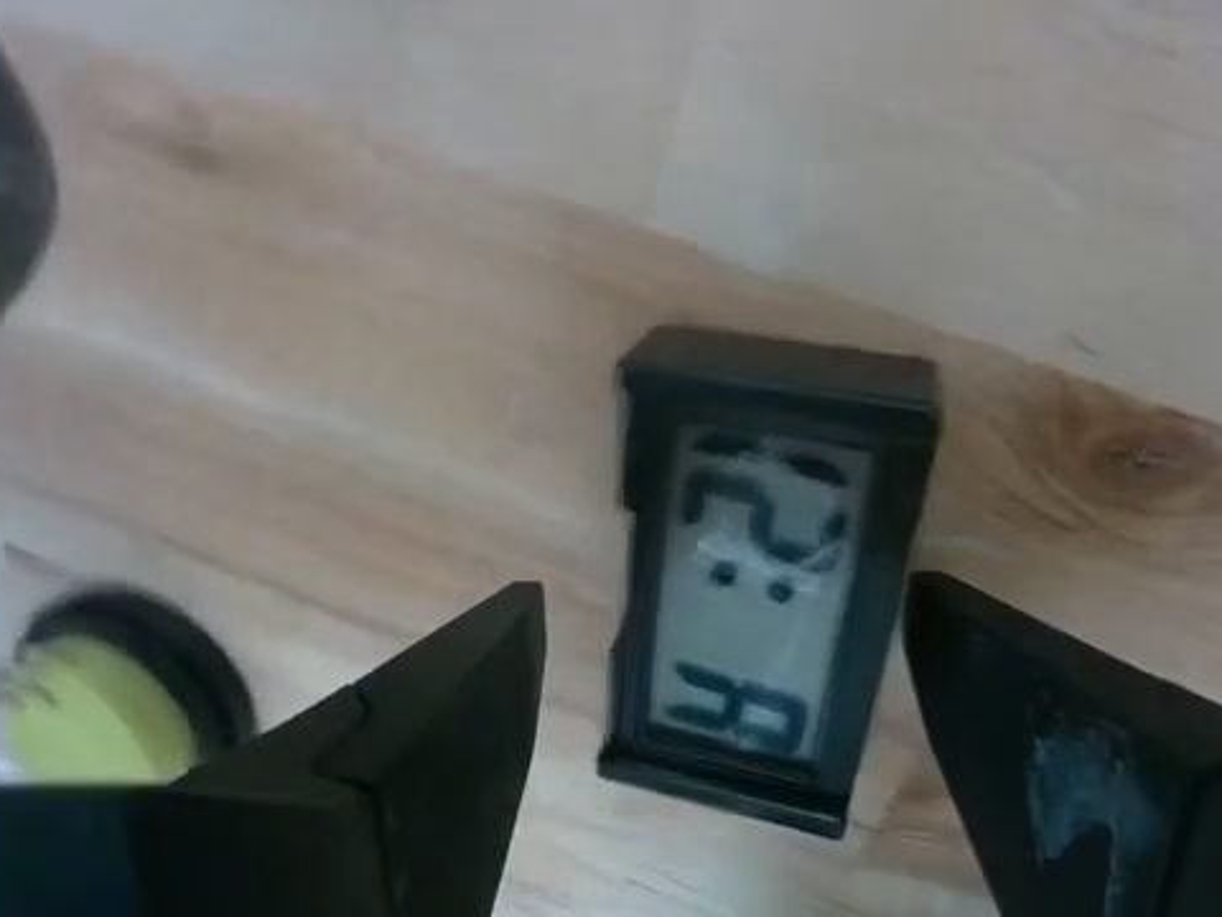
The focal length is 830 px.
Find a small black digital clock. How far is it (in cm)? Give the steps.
Location: (785, 431)
Opposite edges: (631, 564), (901, 601)
Size in pixels = √((901 - 631)² + (601 - 564)²) = 273 px
Actual size ≈ 3.1 cm
Depth = focal length · actual size / size in pixels = 830 · 3.1 / 273 = 9.4 cm
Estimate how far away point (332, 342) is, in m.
0.108
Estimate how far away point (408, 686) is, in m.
0.073
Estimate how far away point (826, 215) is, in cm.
8.7
